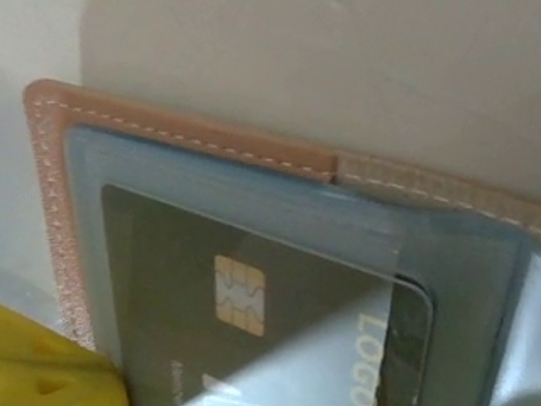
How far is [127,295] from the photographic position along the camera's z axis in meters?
0.113

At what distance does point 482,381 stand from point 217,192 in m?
0.044

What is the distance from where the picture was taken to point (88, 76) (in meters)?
0.110

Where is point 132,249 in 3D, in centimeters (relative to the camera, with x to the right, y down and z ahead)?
(-2.2, 0.8, 10.8)

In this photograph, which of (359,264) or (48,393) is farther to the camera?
(48,393)

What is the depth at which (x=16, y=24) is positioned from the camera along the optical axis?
0.116m

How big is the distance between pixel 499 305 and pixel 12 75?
9.2 centimetres

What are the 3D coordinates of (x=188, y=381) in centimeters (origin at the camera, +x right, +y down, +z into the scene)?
(-1.4, 3.1, 11.1)

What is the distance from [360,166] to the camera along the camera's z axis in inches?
3.30

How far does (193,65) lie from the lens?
96 mm

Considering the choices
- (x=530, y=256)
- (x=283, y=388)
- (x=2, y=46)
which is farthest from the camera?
(x=2, y=46)

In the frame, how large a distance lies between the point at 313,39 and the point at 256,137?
16mm

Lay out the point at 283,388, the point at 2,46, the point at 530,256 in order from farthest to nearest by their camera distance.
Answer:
the point at 2,46 → the point at 283,388 → the point at 530,256

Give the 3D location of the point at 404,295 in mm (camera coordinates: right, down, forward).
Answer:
(17, 12, 83)

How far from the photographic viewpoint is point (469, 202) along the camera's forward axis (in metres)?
0.077

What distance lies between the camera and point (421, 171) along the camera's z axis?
0.080 meters

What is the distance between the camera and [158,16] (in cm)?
9.7

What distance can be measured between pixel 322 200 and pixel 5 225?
8.4 cm

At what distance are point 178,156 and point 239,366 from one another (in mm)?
34

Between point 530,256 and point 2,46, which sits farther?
point 2,46

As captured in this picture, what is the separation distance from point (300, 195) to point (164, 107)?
28mm

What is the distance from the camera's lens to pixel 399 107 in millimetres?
80

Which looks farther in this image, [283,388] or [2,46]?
[2,46]
